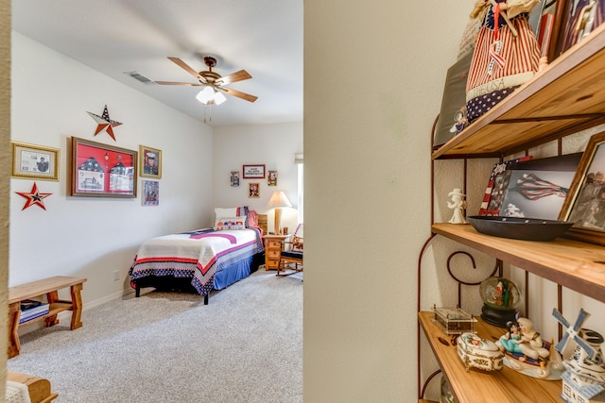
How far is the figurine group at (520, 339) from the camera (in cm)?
62.7
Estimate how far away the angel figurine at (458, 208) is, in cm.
90.0
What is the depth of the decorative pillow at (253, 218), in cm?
503.3
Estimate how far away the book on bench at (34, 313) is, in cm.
230.1
